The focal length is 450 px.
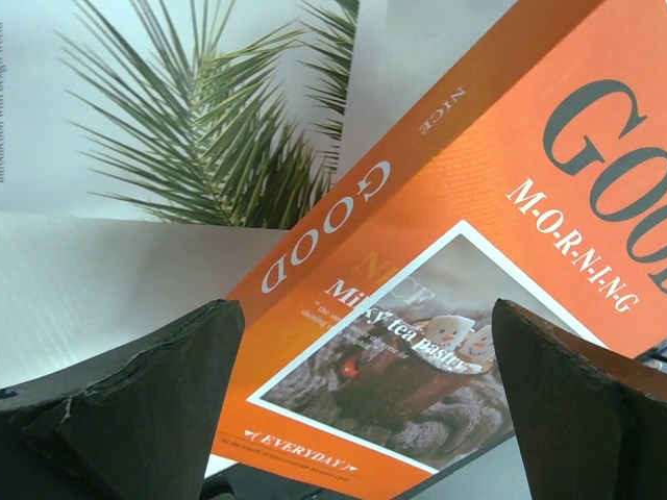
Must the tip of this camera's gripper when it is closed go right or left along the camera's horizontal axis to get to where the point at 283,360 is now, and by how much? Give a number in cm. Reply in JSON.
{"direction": "left", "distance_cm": 3.0}

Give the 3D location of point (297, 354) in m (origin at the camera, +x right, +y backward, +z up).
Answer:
(-0.015, -0.191, -0.044)

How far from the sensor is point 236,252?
300 mm

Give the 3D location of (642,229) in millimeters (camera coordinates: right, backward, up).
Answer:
(126, -174, 8)

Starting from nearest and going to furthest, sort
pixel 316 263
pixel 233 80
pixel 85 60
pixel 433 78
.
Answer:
pixel 316 263
pixel 85 60
pixel 233 80
pixel 433 78

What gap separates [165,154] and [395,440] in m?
0.195

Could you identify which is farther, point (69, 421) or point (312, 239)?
point (312, 239)

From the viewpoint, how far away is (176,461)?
106 mm

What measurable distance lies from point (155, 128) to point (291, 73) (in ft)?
0.253

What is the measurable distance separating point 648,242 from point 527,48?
10.2 cm

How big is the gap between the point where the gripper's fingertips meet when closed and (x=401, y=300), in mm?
40

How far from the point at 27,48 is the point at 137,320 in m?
0.154

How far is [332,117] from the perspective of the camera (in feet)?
0.873

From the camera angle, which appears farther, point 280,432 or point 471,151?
point 280,432

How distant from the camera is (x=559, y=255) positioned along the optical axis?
177 millimetres

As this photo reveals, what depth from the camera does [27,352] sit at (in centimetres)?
26.5

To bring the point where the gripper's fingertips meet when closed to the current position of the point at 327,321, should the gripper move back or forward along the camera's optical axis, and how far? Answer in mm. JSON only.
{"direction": "forward", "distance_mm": 35}

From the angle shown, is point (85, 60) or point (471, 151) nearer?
point (471, 151)

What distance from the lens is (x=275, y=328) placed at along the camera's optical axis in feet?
0.591

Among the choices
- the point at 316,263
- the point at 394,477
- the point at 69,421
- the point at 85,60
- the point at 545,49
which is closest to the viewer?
the point at 69,421

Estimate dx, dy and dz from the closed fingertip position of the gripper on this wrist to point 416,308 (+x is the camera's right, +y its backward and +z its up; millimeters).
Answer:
(25, -39, -4)

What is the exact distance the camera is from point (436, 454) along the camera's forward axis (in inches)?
10.51

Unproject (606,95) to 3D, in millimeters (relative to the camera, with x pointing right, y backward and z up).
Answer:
(89, -140, 50)

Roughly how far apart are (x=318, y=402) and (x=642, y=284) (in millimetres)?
158

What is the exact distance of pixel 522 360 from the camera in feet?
0.377

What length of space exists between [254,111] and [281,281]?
11.4 cm

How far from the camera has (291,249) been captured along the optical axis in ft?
0.607
